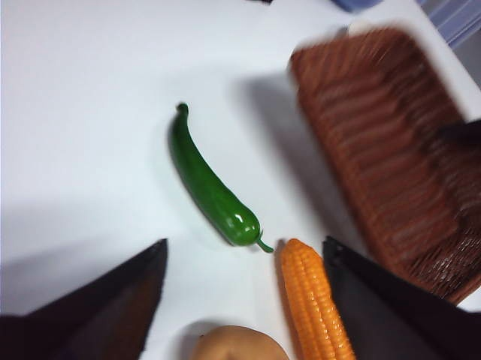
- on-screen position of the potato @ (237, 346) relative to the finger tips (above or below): Below.
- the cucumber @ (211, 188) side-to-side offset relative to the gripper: Left: 1.2 inches.
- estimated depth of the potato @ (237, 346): 8.6 inches.
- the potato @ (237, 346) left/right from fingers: Left: 0.2 inches.
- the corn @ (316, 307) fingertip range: 6.9 inches.
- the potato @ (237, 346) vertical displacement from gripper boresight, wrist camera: Down: 4.1 inches.
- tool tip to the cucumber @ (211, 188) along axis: 6.7 inches.
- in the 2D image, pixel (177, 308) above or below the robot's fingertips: Below.
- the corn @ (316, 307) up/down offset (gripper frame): Down: 4.9 inches.
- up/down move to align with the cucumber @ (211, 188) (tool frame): Down: 1.7 inches.
